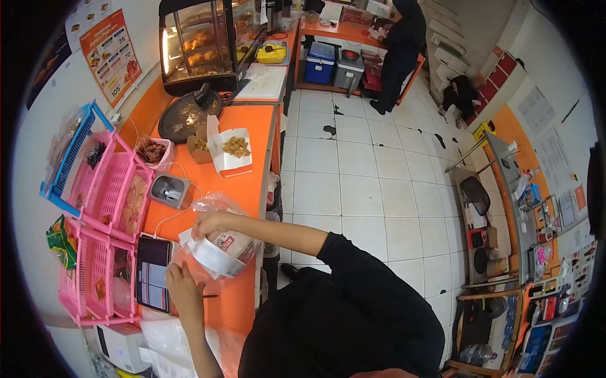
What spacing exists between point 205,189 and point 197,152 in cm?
16.4

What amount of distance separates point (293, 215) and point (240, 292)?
1.042m

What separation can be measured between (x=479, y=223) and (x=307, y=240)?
229.7 cm

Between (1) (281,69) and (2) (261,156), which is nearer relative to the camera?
(2) (261,156)

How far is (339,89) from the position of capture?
222.8cm

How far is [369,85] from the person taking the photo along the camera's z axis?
84.29 inches

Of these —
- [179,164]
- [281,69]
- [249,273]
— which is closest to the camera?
[249,273]

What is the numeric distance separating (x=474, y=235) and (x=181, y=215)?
2.485 metres

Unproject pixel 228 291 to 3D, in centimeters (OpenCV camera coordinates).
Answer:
(-25.0, 32.2, 51.6)

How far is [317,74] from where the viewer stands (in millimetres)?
2011

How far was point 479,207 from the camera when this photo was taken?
5.127 ft

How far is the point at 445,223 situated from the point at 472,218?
359 millimetres

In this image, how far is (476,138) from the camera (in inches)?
101.28

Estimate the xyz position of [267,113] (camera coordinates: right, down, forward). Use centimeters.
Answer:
(-18.4, -35.8, 83.4)

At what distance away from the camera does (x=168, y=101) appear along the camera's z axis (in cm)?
91.1

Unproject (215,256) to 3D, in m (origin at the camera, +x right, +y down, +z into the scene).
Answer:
(-0.210, 0.152, 0.391)

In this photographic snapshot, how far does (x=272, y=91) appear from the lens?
0.920 meters

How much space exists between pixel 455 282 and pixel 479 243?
529 mm

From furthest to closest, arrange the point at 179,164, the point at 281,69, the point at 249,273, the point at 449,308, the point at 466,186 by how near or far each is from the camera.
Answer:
the point at 466,186
the point at 449,308
the point at 281,69
the point at 179,164
the point at 249,273

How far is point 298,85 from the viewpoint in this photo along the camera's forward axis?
2166 millimetres

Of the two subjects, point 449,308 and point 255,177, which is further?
point 449,308

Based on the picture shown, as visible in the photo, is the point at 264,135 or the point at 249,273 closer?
the point at 249,273

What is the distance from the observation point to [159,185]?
0.566 m
